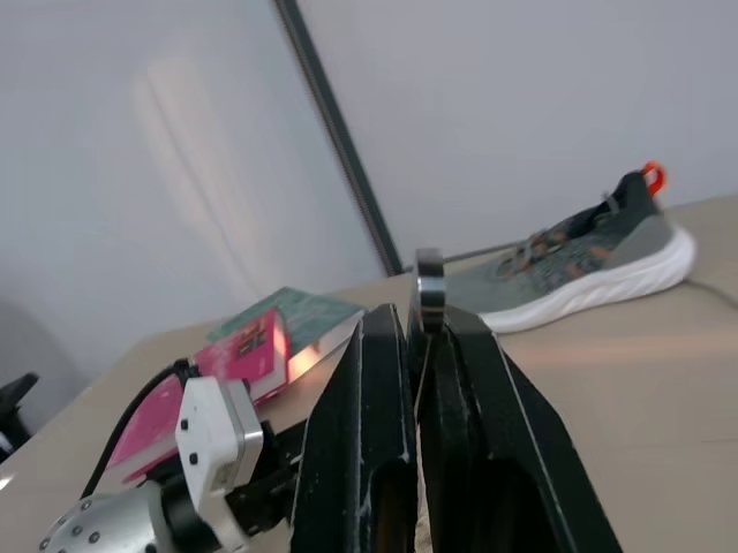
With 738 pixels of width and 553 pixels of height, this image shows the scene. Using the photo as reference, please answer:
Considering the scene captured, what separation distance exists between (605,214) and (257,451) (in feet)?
1.39

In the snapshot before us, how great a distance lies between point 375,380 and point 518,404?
2.0cm

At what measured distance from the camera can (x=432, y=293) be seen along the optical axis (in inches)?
2.66

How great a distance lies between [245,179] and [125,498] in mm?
750

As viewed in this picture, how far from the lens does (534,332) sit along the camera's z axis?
46.9cm

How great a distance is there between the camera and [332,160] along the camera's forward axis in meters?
0.87

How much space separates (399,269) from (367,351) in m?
0.83

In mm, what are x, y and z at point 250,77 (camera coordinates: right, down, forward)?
(-203, -365, 823)

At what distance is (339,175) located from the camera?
876mm

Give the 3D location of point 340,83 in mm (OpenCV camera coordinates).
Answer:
(-38, -341, 795)

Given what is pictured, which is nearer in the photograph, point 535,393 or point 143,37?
point 535,393

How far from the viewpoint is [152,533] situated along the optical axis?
22.4 centimetres

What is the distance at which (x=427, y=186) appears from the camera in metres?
0.83

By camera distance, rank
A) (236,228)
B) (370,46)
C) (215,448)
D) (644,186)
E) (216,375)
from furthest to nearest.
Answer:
(236,228) > (370,46) > (216,375) > (644,186) > (215,448)

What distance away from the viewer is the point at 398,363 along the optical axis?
0.230 ft

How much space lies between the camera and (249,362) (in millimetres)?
533

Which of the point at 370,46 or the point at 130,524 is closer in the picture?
the point at 130,524

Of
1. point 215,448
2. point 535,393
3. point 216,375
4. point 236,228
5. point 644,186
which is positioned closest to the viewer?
point 535,393

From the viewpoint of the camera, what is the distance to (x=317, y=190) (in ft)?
2.94

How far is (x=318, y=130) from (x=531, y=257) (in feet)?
1.70

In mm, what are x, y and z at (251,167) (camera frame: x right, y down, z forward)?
(-218, -219, 899)

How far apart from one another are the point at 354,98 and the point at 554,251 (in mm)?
488

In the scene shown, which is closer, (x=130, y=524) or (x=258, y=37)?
(x=130, y=524)
